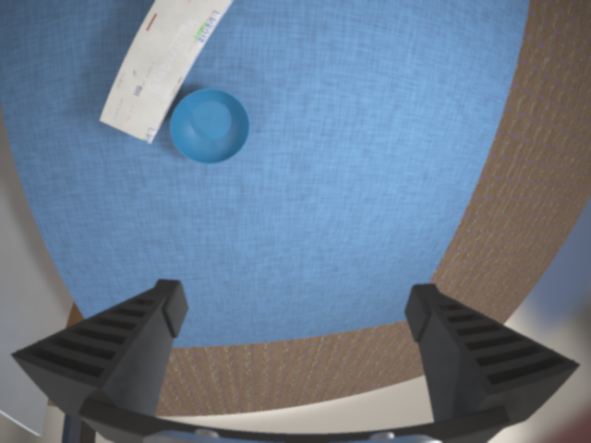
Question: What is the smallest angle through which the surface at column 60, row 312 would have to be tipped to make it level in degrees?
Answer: Roughly 90 degrees

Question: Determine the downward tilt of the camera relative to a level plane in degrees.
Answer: Roughly 51 degrees

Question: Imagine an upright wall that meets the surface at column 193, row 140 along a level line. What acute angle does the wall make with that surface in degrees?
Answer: Roughly 50 degrees

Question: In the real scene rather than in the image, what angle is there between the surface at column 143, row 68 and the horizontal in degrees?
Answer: Roughly 0 degrees

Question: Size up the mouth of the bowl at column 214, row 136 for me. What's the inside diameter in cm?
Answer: Roughly 11.7 cm

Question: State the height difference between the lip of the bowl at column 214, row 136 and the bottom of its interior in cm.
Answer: Roughly 3.5 cm

